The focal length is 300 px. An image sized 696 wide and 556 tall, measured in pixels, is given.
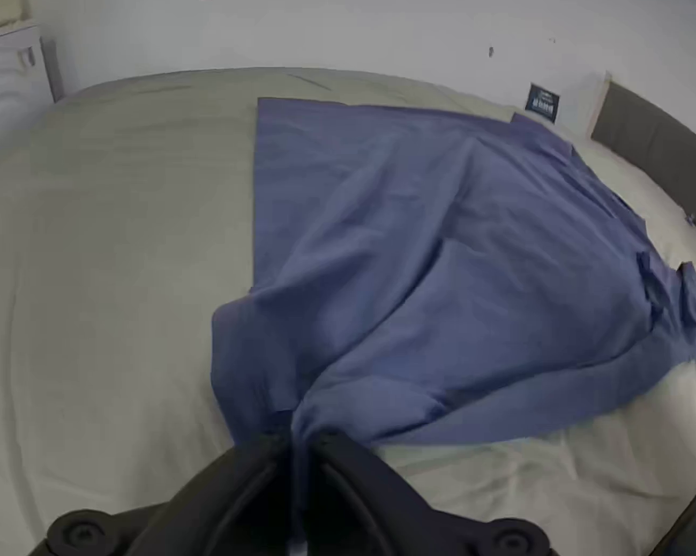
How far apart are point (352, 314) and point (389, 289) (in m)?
0.03

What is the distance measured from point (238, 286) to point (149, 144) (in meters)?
0.26

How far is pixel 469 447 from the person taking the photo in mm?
120

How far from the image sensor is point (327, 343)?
0.461ft

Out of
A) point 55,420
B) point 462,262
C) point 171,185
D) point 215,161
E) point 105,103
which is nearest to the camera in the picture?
point 55,420

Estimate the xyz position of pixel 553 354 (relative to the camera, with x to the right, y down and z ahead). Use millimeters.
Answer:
(130, 45, 160)

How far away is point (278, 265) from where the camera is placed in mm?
177

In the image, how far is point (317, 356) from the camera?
135 millimetres

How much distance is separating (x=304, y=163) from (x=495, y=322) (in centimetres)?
20.6

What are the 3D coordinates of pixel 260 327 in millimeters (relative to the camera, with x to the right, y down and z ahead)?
(-40, 23, 133)

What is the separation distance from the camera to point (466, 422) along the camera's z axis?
0.408 feet

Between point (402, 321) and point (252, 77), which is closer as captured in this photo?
point (402, 321)

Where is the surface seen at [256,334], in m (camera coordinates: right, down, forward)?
(-0.041, 0.026, 0.131)

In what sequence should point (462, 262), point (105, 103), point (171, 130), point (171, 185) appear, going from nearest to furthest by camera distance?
1. point (462, 262)
2. point (171, 185)
3. point (171, 130)
4. point (105, 103)

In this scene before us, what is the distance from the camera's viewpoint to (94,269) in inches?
5.95

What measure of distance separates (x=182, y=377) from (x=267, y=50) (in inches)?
41.26

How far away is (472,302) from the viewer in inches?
6.85

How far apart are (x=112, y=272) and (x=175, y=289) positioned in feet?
0.17

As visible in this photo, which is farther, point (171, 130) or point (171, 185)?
point (171, 130)

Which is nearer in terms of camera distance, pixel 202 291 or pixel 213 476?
pixel 213 476

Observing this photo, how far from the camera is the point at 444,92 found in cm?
75.8

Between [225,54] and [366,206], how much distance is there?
0.96 m

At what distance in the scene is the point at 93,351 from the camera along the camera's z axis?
0.385ft
